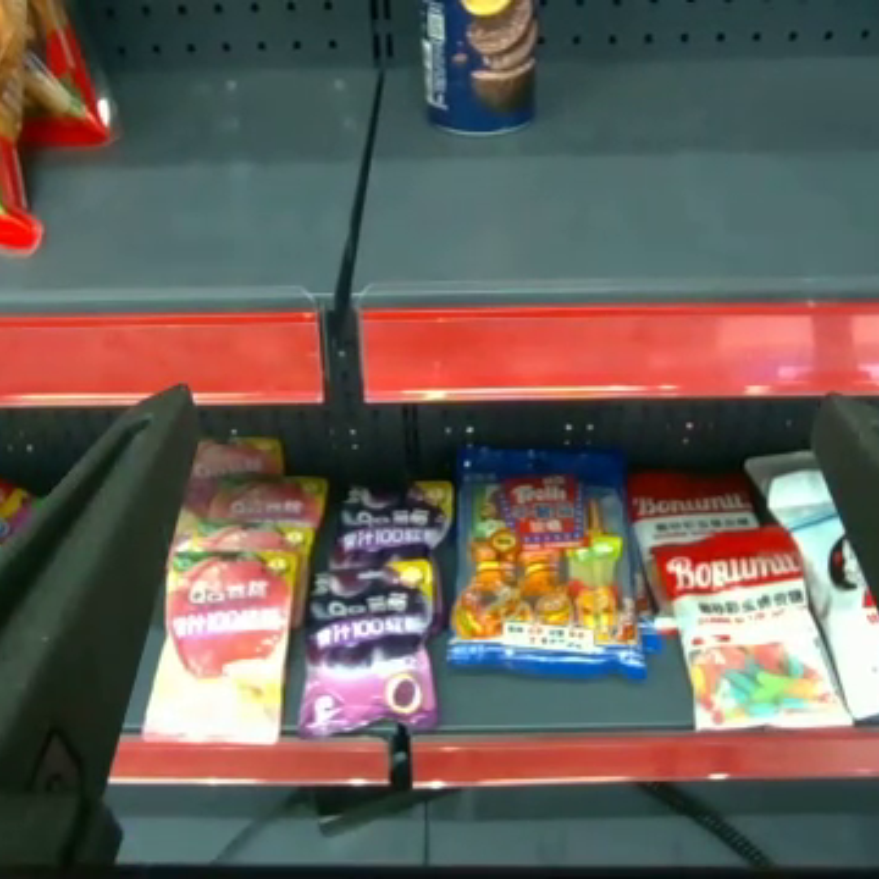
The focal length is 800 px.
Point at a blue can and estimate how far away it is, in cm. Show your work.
Position in the image: (487, 96)
Opposite edges: (426, 67), (535, 67)
Size in the image = 535 - 426 = 109 px
Real size ≈ 6.2 cm
Distance from the camera = focal length × real size / size in the image = 800 × 6.2 / 109 = 45.5 cm
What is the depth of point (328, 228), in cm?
38.8
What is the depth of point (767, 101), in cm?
49.2
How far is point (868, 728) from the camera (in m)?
0.63
